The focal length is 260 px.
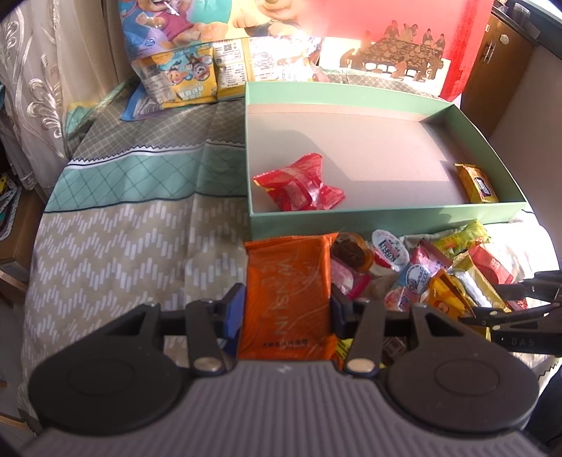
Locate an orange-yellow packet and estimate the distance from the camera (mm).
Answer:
(475, 183), 298 mm

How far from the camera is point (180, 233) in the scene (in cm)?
25.3

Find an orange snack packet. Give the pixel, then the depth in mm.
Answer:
[288, 295], 129 mm

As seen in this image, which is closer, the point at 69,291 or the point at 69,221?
the point at 69,291

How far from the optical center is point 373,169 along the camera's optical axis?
0.317 meters

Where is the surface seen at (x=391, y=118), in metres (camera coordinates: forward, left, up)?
(0.395, -0.187, 0.184)

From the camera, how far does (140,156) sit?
0.305 m

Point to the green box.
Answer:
(386, 218)

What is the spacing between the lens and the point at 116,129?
34.9cm

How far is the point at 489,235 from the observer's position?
0.849 feet

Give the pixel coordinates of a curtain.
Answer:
(31,105)

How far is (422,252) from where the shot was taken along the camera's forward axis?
21.3 cm

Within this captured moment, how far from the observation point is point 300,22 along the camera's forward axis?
0.329 meters

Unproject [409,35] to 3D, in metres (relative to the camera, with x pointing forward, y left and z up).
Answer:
(0.403, -0.274, 0.413)

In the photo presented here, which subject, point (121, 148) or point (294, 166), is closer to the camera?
point (294, 166)

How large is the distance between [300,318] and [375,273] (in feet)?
0.430

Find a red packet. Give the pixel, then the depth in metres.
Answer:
[299, 185], 0.246 metres

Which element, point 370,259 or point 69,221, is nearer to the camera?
point 370,259

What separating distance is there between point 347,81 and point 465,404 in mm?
550

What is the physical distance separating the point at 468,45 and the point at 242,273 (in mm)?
787

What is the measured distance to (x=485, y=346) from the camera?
54 millimetres

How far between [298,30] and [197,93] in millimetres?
192
